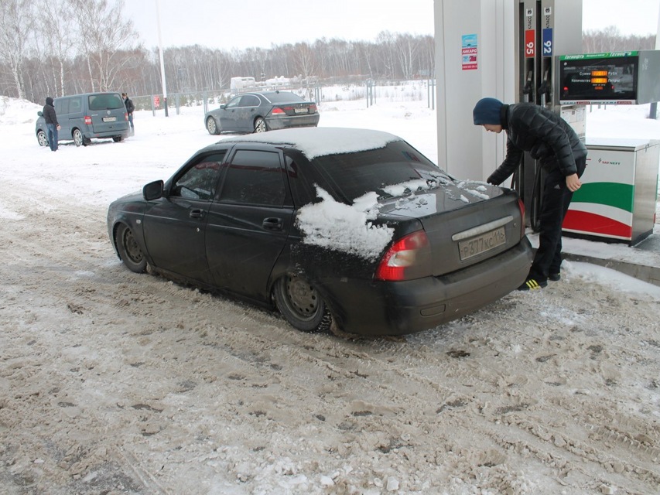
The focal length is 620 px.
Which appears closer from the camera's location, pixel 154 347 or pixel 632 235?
pixel 154 347

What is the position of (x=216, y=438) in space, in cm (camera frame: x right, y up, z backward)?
(-63, -105, -340)

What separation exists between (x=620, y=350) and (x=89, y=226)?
7.58m

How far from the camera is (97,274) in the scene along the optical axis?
6663mm

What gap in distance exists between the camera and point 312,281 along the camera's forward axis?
14.4ft

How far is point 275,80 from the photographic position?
5766 cm

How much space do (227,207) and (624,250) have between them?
152 inches

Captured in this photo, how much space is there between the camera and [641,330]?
457 centimetres

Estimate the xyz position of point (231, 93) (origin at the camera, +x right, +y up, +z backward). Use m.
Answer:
(-6.62, 10.34, -41.63)

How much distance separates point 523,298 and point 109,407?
344 cm

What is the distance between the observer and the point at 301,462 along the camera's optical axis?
3.14 metres

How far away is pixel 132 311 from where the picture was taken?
5458 millimetres

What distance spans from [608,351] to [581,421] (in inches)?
39.8

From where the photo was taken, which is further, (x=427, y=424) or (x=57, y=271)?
(x=57, y=271)

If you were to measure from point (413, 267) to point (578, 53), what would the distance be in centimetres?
397

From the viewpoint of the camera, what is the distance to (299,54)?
72395 millimetres

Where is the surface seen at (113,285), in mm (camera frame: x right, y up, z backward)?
(-2194, -380, -6245)

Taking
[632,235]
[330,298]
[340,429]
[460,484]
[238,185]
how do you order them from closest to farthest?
[460,484]
[340,429]
[330,298]
[238,185]
[632,235]

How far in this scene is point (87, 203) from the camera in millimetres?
11099

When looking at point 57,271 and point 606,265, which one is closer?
point 606,265

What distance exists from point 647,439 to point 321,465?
168 centimetres

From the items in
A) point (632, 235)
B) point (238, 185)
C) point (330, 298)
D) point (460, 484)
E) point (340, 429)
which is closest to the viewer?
point (460, 484)

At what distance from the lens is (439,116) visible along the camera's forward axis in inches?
296
